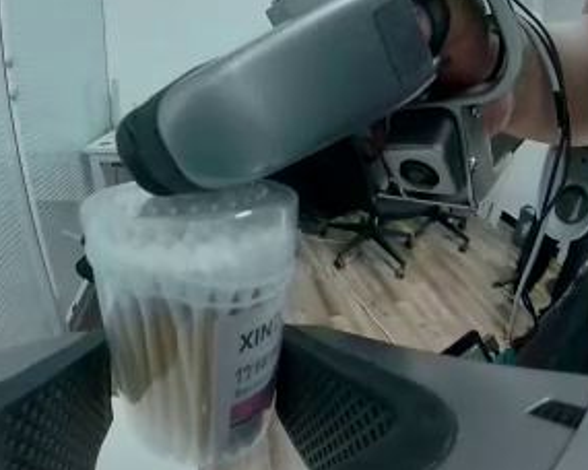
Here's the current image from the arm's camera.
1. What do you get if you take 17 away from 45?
Taking 17 away from 45 leaves 28.
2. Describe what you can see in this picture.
A clear round tub of cotton swabs sits between two dark gripper fingers, with a grey device touching its top and an office space with a wooden floor behind.
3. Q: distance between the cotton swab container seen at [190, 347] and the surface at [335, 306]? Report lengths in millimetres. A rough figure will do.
1605 mm
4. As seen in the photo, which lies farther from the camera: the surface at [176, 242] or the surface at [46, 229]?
the surface at [46, 229]
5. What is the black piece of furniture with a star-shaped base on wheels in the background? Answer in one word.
Chair
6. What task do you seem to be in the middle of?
I seem to be handling a tub of cotton swabs, with another gripper-like device at its lid.
